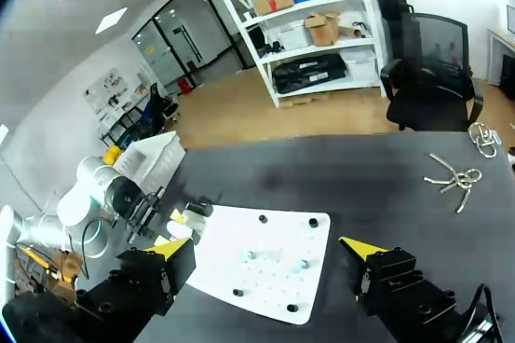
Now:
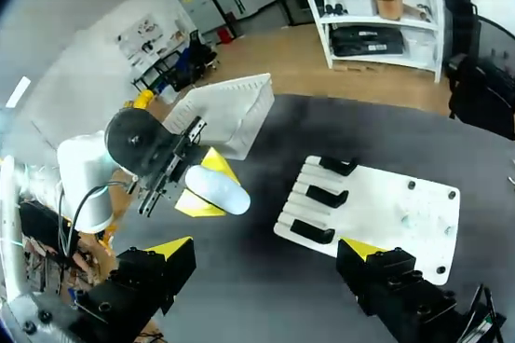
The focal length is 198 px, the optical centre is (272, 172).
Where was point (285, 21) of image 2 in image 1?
[239, 66]
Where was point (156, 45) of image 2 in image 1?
[122, 99]
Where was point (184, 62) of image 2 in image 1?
[147, 116]
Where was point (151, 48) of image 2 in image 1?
[117, 103]
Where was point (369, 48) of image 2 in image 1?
[310, 79]
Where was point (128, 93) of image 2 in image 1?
[98, 149]
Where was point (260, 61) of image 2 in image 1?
[215, 110]
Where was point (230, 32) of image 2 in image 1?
[189, 82]
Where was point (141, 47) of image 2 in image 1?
[107, 101]
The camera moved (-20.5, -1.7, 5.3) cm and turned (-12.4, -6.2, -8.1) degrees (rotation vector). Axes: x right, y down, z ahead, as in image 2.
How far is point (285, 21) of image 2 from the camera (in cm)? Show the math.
Match in image 1: (239, 66)
Lens distortion: too large to triangulate
Estimated depth ~ 303.8 cm
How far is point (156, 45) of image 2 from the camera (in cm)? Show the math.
Match in image 1: (122, 99)
Lens distortion: too large to triangulate
Estimated depth ~ 288.0 cm
